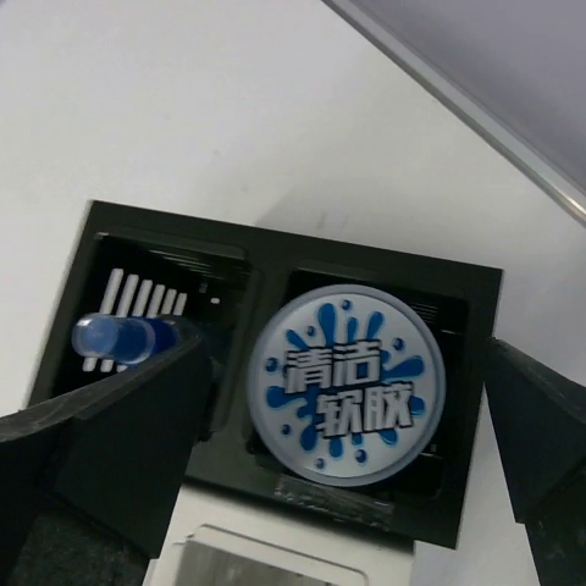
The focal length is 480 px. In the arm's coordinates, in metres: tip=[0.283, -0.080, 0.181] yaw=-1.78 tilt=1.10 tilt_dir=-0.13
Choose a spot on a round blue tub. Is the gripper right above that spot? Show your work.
Round blue tub: at (347, 383)
Where the gripper would land: (347, 352)
Offset right in the picture ≈ 0.000 m
Offset up in the picture ≈ -0.010 m
Picture right, in the arm's axes = (cos(yaw), sin(yaw)) = (cos(-1.78), sin(-1.78)) = (-0.208, -0.978)
Picture up, in the arm's axes = (-sin(yaw), cos(yaw)) = (0.978, -0.208)
Move = offset right × picture right + offset up × picture up = 0.000 × (-0.208, -0.978) + (-0.010) × (0.978, -0.208) = (-0.010, 0.002) m
New position = tip + move = (0.283, -0.080) + (-0.010, 0.002) = (0.273, -0.078) m
Distance to move = √((-0.010)² + 0.002²) = 0.010 m
Lined up (within 0.02 m)? 0.010 < 0.02, so yes
